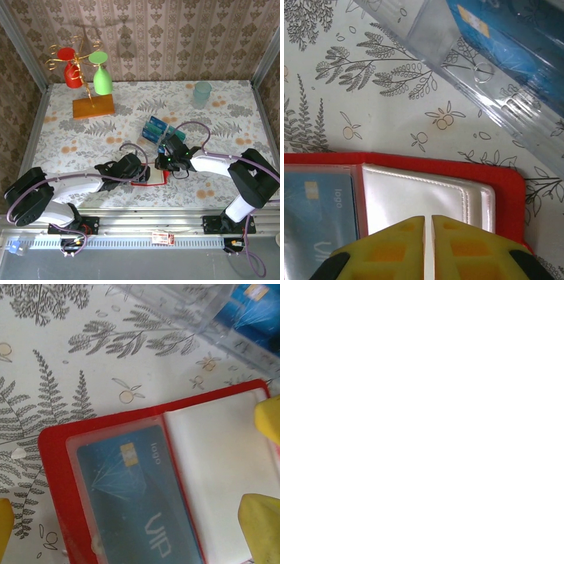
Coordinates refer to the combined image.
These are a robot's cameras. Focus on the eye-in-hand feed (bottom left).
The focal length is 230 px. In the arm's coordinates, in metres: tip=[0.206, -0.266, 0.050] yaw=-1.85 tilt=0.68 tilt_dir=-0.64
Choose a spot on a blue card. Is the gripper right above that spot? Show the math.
Blue card: at (137, 505)
Spot straight below the gripper: (116, 502)
Offset right in the picture: about 0.011 m
Offset up in the picture: about -0.002 m
Picture right, in the arm's axes = (cos(yaw), sin(yaw)) = (cos(-1.85), sin(-1.85)) = (-0.276, -0.961)
Picture up, in the arm's axes = (-sin(yaw), cos(yaw)) = (0.961, -0.276)
Move = offset right * picture right + offset up * picture up = 0.011 * (-0.276, -0.961) + (-0.002) * (0.961, -0.276) = (-0.005, -0.010) m
Goal = tip + move = (0.206, -0.266) + (-0.005, -0.010) = (0.201, -0.276) m
Length of the move = sqrt((-0.005)^2 + (-0.010)^2) = 0.011 m
Lined up (within 0.02 m)? 0.011 < 0.02, so yes
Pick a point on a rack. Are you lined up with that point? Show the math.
Rack: at (206, 314)
Spot straight below the gripper: (116, 502)
Offset right in the picture: about 0.071 m
Offset up in the picture: about 0.122 m
Picture right, in the arm's axes = (cos(yaw), sin(yaw)) = (cos(-1.85), sin(-1.85)) = (-0.276, -0.961)
Picture up, in the arm's axes = (-sin(yaw), cos(yaw)) = (0.961, -0.276)
Move = offset right * picture right + offset up * picture up = 0.071 * (-0.276, -0.961) + 0.122 * (0.961, -0.276) = (0.098, -0.102) m
Goal = tip + move = (0.206, -0.266) + (0.098, -0.102) = (0.304, -0.368) m
Length of the move = sqrt(0.098^2 + (-0.102)^2) = 0.141 m
Lined up (within 0.02 m)? 0.141 >= 0.02, so no
